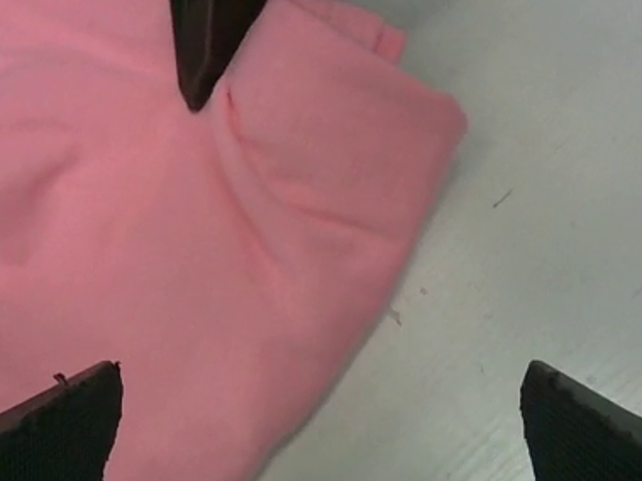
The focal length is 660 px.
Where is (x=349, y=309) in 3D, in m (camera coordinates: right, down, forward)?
(0.010, 0.024, 0.228)

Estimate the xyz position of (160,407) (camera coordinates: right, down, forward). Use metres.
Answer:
(-0.054, 0.056, 0.220)

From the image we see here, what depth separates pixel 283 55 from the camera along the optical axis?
0.726 feet

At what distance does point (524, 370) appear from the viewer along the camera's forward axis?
24.3 centimetres

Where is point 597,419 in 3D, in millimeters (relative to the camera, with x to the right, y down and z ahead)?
(48, 31, 109)

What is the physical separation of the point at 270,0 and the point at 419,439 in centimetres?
16.0

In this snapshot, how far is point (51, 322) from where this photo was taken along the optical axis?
0.236 meters

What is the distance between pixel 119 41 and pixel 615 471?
21.8 centimetres

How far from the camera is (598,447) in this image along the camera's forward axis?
4.03 inches

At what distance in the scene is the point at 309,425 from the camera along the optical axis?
0.243 metres

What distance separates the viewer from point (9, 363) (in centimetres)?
23.3

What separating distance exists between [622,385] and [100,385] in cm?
19.1

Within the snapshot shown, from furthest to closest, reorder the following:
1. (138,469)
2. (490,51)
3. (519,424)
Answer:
(490,51)
(519,424)
(138,469)

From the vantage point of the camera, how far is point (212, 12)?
0.202 m

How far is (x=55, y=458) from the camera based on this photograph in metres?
0.115

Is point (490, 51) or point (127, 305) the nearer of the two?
point (127, 305)

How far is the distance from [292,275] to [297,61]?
70 mm

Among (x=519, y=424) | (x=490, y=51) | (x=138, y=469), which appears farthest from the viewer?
(x=490, y=51)

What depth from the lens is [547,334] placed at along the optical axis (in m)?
0.245

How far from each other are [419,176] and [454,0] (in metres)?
0.091

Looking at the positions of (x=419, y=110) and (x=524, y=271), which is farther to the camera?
(x=524, y=271)

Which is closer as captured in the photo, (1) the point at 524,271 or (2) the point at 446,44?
(1) the point at 524,271
